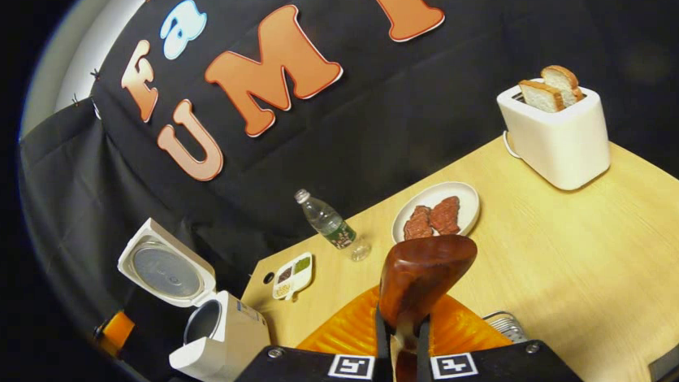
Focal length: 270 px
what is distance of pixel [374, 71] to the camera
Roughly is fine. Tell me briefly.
0.62 m from the camera.
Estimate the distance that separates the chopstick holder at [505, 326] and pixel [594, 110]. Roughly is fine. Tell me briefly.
Around 0.36 m.
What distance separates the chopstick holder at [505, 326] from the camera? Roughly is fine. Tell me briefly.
About 0.23 m from the camera.
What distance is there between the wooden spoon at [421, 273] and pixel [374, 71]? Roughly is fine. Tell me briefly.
It's about 0.67 m.
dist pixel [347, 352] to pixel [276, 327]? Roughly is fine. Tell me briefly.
roughly 0.62 m
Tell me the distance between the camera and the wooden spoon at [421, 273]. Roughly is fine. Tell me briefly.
Around 0.08 m.
